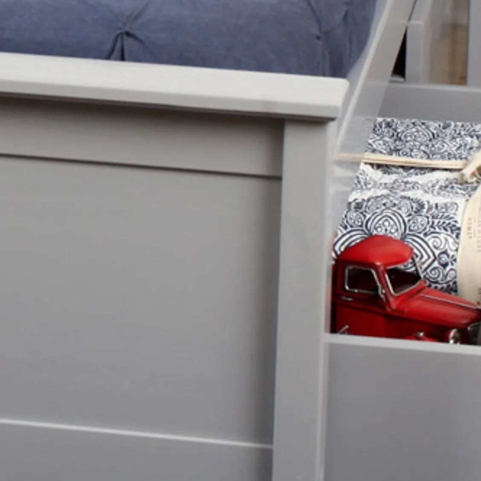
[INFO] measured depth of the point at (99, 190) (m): 1.86
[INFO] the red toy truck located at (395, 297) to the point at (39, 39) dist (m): 0.41
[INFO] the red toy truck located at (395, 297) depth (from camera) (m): 2.04
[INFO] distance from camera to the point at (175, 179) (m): 1.85
